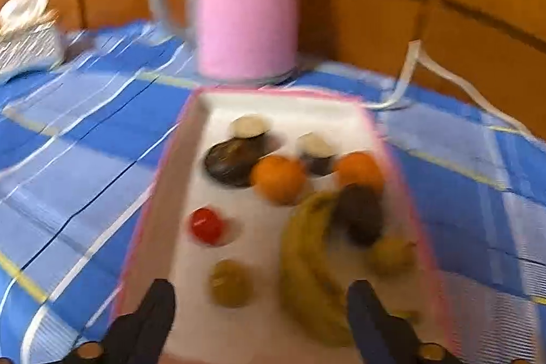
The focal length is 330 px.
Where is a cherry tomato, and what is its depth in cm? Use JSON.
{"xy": [206, 225], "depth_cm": 21.9}
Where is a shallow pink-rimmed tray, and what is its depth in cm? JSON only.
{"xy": [254, 343], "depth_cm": 18.1}
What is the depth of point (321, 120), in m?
0.368
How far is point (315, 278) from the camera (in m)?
0.186
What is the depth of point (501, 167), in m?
0.354
